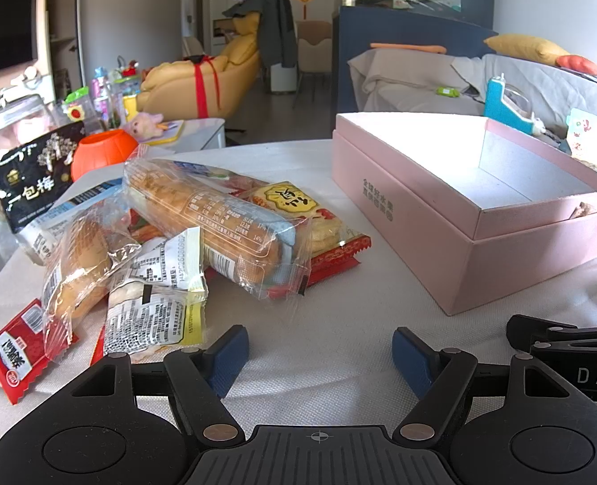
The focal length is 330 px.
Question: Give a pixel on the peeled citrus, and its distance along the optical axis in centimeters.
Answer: The camera can't see the peeled citrus from here.

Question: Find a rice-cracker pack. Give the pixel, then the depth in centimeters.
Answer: (x=317, y=224), 19.8 centimetres

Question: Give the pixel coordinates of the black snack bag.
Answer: (x=36, y=175)

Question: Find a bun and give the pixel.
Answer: (x=81, y=264)

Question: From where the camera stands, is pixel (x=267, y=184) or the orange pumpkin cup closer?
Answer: Pixel (x=267, y=184) is in front.

